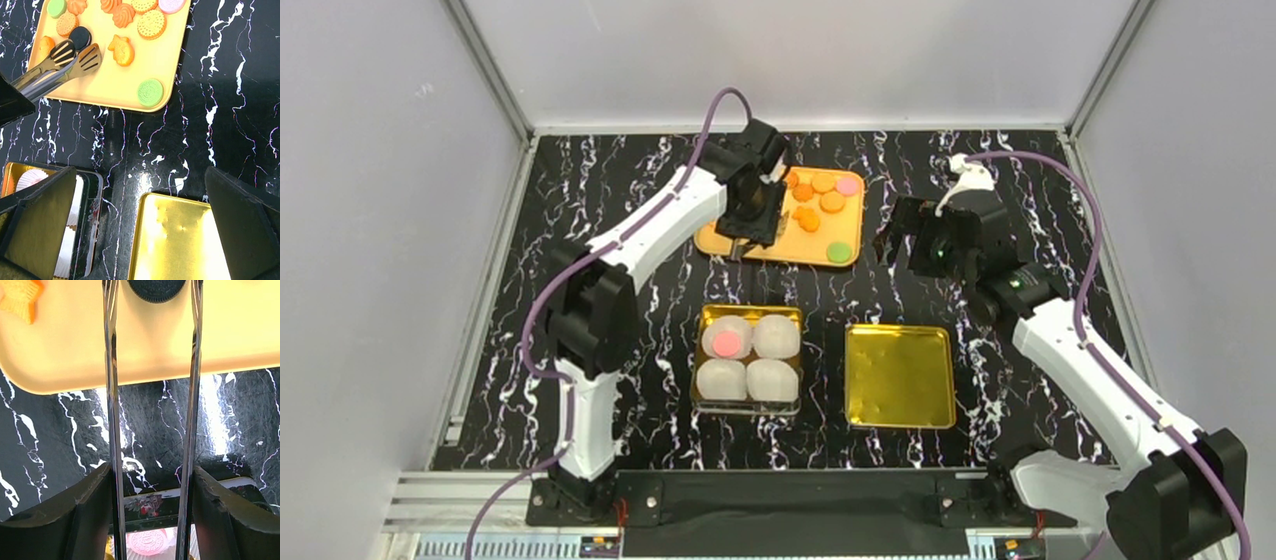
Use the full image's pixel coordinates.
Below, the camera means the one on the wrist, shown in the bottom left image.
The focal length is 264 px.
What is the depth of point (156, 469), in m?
0.273
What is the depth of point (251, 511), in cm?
8.2
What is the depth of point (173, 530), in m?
0.281
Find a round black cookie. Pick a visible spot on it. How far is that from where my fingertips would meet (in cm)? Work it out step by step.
Where the fingertips would meet: at (152, 469), depth ≈ 14.9 cm
Round black cookie: at (156, 285), depth ≈ 19.5 cm
Forward = object depth - fingertip depth = 19.5 - 14.9 = 4.6 cm
Right of the fingertips ≈ 0.2 cm
Down from the fingertips ≈ -13.2 cm
Distance = √(forward² + right² + down²) = √(4.6² + 0.2² + (-13.2)²) = 14.0 cm
